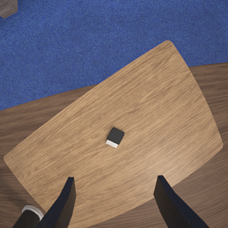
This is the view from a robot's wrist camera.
3D dist the point at 41,69 to the plug at 115,137: 91 cm
the plug at 115,137 observed depth: 41 cm
depth margin the point at 225,17 over the point at 162,174: 54 cm
sensor-to-point at 202,56 distance: 103 cm
